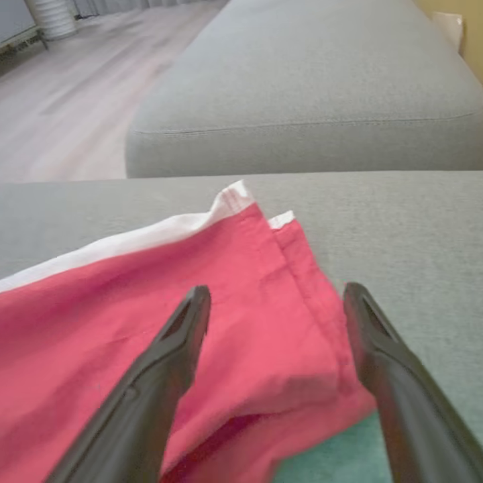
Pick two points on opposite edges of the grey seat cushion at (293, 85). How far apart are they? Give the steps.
True size ≈ 50.0 cm
Opposite edges: (153, 89), (477, 82)
Apparent size = √((477 - 153)² + (89 - 82)²) = 324 px
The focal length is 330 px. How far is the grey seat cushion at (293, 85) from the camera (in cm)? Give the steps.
Distance = focal length · true size / apparent size = 330 · 50.0 / 324 = 50.9 cm
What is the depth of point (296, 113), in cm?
44.9
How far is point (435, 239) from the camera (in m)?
0.21
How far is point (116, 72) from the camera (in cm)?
181.9
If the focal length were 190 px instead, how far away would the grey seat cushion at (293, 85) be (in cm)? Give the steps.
Distance = focal length · true size / apparent size = 190 · 50.0 / 324 = 29.3 cm
